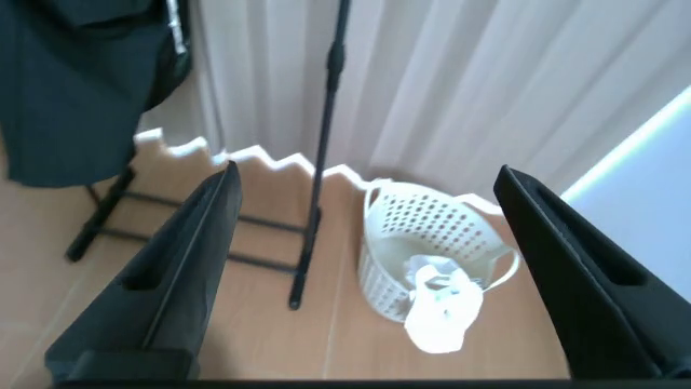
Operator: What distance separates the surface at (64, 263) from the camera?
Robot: About 1143 mm.
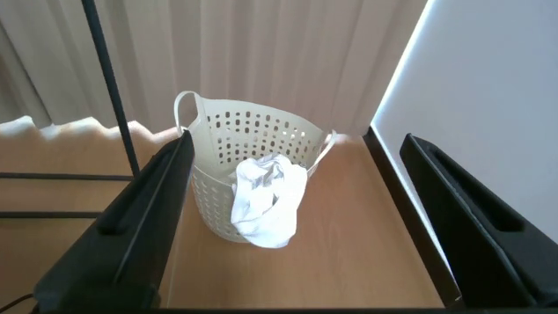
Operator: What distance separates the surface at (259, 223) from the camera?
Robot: About 655 mm.
